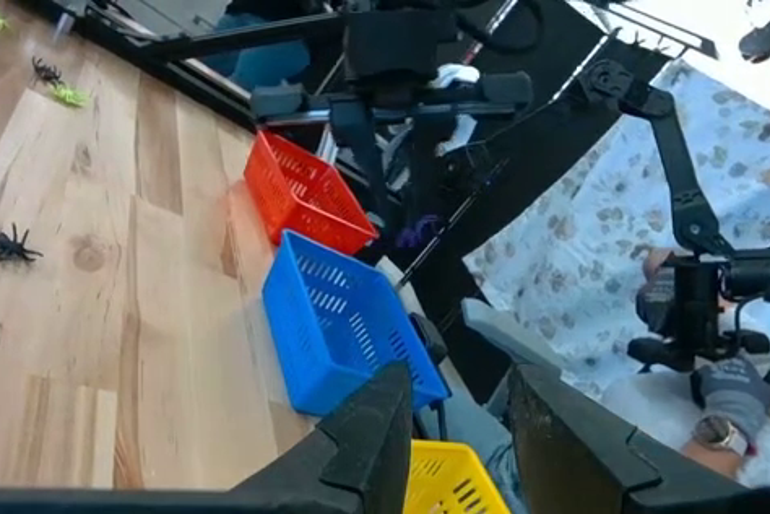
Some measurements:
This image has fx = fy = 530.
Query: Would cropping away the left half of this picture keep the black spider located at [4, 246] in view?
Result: no
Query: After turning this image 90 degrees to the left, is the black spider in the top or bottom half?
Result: bottom
